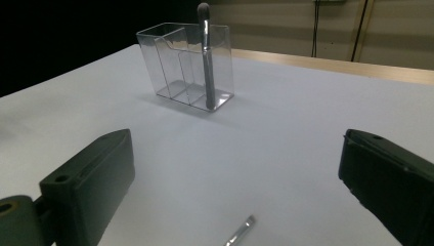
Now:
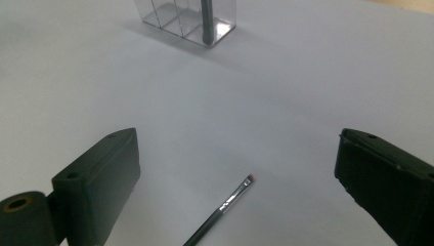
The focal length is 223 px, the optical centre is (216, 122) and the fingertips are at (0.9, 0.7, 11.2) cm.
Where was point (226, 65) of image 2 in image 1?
[227, 124]
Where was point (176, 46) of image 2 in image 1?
[184, 112]
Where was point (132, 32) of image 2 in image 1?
[147, 102]
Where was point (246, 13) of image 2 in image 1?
[242, 86]
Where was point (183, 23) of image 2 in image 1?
[190, 94]
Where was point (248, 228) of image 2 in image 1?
out of view
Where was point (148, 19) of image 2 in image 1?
[161, 93]
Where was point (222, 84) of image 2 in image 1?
[223, 139]
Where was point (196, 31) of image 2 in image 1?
[200, 99]
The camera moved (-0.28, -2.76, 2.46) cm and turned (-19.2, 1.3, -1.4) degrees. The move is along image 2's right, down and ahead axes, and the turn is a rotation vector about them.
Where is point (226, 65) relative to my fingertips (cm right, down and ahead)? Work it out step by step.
Match in image 1: (227, 124)
Lens distortion: small
Without the rotation = (227, 124) rotated by (19.2, -1.3, 1.4) degrees = (223, 47)
Disparity in y = 47 - 65 = -18 px
Pixels from centre = 47 - 122 = -75 px
Depth = (focal length × move down - pixels from centre × move ahead) / disparity = (223 × (-2.76) - (-75) × 2.46) / (-18) = (-615.48 - (-184.5)) / (-18) = -430.98 / (-18) = 23.9 cm
Right of the camera = (x - centre x) × depth / focal length = (226 - 216) × 23.9 / 223 = 1.1 cm
Down from the camera = (y - centre y) × depth / focal length = (65 - 122) × 23.9 / 223 = -6.1 cm
From the fingertips = (right, down, depth) - fingertips = (1.1, -6.1, 23.9) - (0.9, 0.7, 11.2) = (0.2, -6.8, 12.7) cm
Between the fingers? no
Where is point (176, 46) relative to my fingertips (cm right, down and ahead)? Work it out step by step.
Match in image 1: (184, 112)
Lens distortion: small
Without the rotation = (184, 112) rotated by (19.2, -1.3, 1.4) degrees = (177, 32)
Disparity in y = 32 - 46 = -14 px
Pixels from centre = 32 - 122 = -90 px
Depth = (focal length × move down - pixels from centre × move ahead) / disparity = (223 × (-2.76) - (-90) × 2.46) / (-14) = (-615.48 - (-221.4)) / (-14) = -394.08 / (-14) = 28.1 cm
Right of the camera = (x - centre x) × depth / focal length = (176 - 216) × 28.1 / 223 = -5.0 cm
Down from the camera = (y - centre y) × depth / focal length = (46 - 122) × 28.1 / 223 = -9.6 cm
From the fingertips = (right, down, depth) - fingertips = (-5.0, -9.6, 28.1) - (0.9, 0.7, 11.2) = (-5.9, -10.3, 16.9) cm
Between the fingers? no
